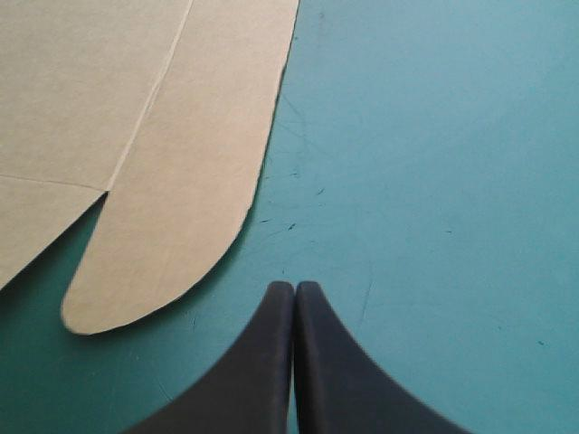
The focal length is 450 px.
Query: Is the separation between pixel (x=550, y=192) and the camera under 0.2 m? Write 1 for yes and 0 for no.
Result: 0
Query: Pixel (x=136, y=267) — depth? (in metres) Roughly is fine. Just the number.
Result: 0.28
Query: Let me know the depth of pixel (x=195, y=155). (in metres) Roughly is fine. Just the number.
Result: 0.32
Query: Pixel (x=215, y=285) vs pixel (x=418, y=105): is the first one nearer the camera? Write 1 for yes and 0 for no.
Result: 1
